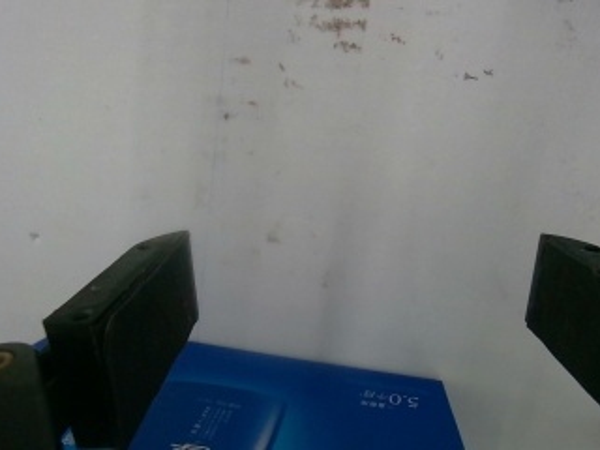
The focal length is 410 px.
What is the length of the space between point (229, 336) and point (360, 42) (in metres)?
0.193

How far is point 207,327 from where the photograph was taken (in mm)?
265

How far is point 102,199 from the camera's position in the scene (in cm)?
25.7

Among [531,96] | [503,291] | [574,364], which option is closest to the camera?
[574,364]

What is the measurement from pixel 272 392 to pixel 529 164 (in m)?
0.190

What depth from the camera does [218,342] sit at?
0.266 m

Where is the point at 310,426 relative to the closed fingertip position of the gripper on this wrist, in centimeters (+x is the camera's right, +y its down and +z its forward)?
(-1.0, 9.1, 8.6)

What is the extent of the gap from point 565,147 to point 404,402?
0.167m

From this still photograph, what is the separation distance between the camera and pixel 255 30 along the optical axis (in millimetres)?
226

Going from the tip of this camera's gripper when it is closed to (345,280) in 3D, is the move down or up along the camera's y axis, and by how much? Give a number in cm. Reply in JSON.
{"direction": "down", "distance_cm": 2.6}

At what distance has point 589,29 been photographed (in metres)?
0.203

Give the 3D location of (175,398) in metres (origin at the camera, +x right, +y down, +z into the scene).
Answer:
(-0.063, 0.088, 0.210)

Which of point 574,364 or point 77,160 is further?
point 77,160

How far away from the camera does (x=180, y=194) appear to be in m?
0.250

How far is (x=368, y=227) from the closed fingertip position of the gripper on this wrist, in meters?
0.128

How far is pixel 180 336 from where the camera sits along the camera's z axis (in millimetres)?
88

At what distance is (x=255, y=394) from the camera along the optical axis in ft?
0.721

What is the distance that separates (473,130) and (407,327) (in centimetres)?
12.2

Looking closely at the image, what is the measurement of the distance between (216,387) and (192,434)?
0.121 feet

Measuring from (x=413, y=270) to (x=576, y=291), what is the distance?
16.9 cm

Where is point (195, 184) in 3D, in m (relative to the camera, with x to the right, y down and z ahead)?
(-0.062, -0.024, 0.247)

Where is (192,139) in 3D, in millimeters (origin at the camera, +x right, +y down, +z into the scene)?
(-63, -50, 242)

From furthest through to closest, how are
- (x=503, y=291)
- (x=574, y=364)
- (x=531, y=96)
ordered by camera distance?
(x=503, y=291)
(x=531, y=96)
(x=574, y=364)

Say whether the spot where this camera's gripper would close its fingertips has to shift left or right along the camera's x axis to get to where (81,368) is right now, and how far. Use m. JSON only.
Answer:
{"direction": "left", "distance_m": 0.048}

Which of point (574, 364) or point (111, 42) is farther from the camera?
point (111, 42)

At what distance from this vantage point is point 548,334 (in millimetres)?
81
